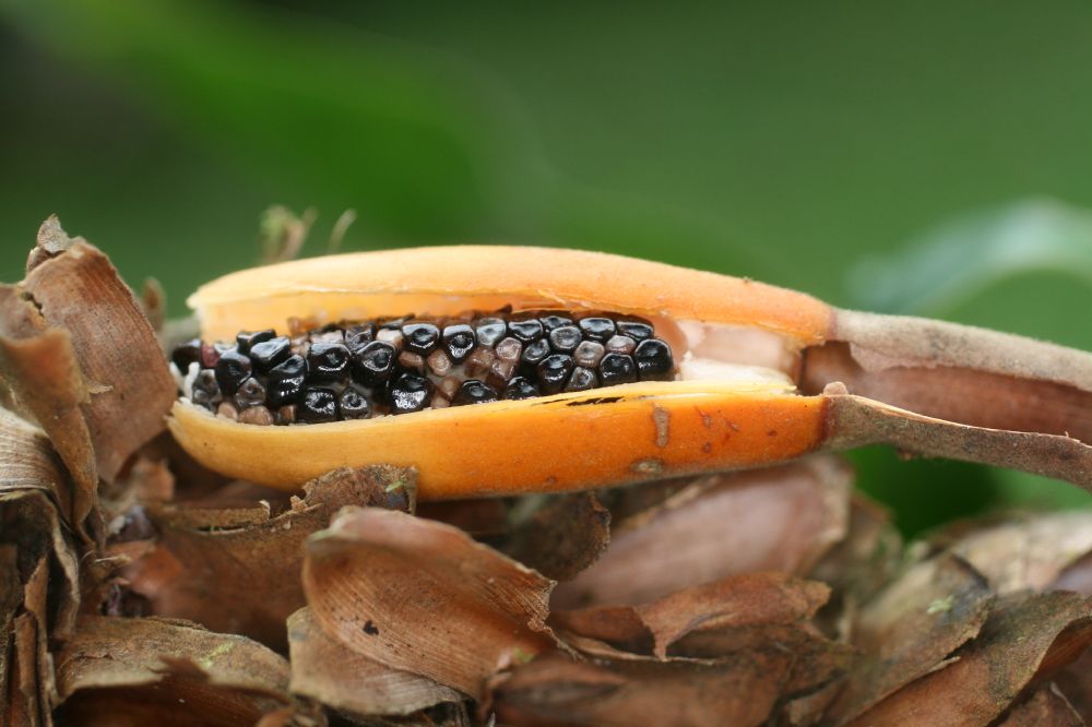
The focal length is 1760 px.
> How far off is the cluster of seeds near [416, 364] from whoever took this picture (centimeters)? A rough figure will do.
11 centimeters
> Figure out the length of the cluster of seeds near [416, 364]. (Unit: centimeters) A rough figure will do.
3 centimeters
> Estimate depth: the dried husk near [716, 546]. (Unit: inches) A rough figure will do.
5 inches
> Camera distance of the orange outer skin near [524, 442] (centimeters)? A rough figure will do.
11 centimeters
